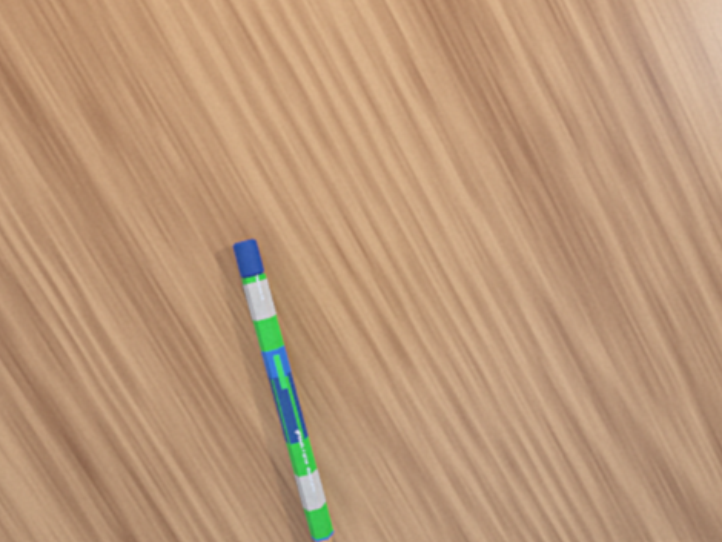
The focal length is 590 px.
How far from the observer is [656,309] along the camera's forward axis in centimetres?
24.6

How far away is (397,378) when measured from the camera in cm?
24.4

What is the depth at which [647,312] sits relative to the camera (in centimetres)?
24.6

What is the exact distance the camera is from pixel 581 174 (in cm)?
23.9

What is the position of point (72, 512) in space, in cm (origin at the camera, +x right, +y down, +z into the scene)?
(-11.9, 10.0, 24.3)

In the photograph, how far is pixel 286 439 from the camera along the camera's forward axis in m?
0.238

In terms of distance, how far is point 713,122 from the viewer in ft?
0.785

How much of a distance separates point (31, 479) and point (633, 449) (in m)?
0.252

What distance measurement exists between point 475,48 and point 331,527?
0.202m

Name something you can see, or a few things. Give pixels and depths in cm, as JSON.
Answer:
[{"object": "pencil", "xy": [284, 395], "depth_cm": 23.3}]

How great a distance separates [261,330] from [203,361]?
3.0 centimetres

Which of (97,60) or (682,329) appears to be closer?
(97,60)

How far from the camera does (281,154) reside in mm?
233

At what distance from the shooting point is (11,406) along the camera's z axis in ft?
0.781

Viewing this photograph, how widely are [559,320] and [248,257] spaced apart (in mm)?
130

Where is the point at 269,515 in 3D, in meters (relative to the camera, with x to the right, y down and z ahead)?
(-0.038, 0.103, 0.247)
